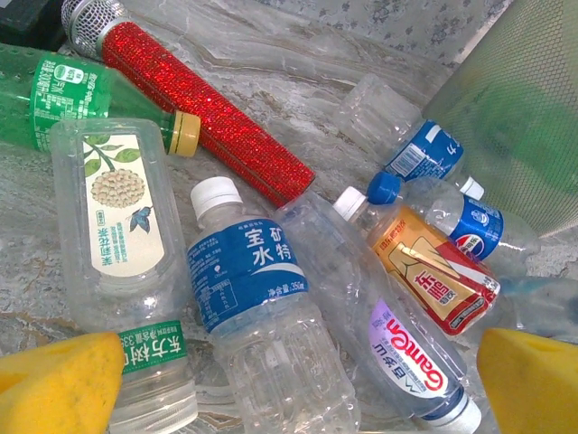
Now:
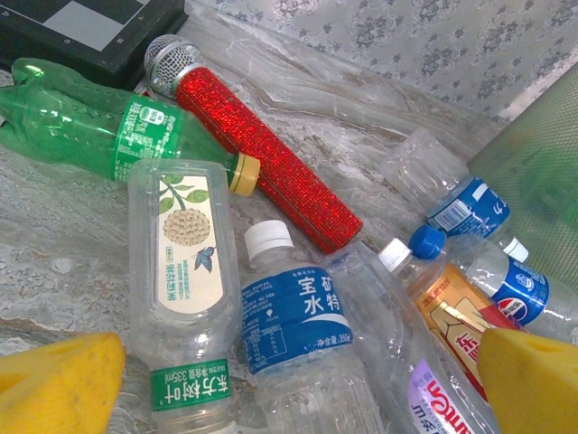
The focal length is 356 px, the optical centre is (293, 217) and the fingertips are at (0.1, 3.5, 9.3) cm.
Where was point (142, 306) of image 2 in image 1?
[76, 275]
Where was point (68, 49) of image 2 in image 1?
out of view
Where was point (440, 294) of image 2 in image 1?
[396, 236]
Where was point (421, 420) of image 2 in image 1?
[383, 358]
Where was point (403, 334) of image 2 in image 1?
[360, 277]
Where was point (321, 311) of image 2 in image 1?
[271, 261]
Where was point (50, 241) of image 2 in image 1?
out of view
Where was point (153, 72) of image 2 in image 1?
[72, 31]
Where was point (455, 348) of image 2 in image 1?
[415, 287]
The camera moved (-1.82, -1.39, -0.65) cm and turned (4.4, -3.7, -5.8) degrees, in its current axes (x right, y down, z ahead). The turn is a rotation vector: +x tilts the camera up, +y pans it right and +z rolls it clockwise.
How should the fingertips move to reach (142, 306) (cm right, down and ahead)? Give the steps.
Match in image 1: (76, 275)
Lens distortion: small
Corrected for the turn = (76, 275) rotated by (-4.4, 3.7, 5.8) degrees = (98, 280)
Shift in x = 98 - 142 = -44 px
Pixels from centre = 98 - 293 = -195 px
Depth = (focal length * move right - pixels from centre * move ahead) / shift = (356 * (-1.82) - (-195) * (-0.65)) / (-44) = (-647.92 - 126.75) / (-44) = -774.67 / (-44) = 17.6 cm
Right of the camera = (x - centre x) * depth / focal length = (142 - 293) * 17.6 / 356 = -7.5 cm
Down from the camera = (y - centre y) * depth / focal length = (306 - 217) * 17.6 / 356 = 4.4 cm
Offset = (right, down, depth) - fingertips = (-7.5, 4.4, 17.6) - (0.1, 3.5, 9.3) = (-7.6, 0.9, 8.3) cm
Between the fingers? no
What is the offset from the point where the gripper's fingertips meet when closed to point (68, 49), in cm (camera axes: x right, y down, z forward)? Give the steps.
Match in image 1: out of view, so can't triangulate
Depth by eye ~ 24.6 cm
Right of the camera ~ -15.8 cm
Down from the camera ~ -11.8 cm
Offset = (right, down, depth) - fingertips = (-15.8, -11.8, 24.6) - (0.1, 3.5, 9.3) = (-15.9, -15.3, 15.3) cm
Between the fingers? no
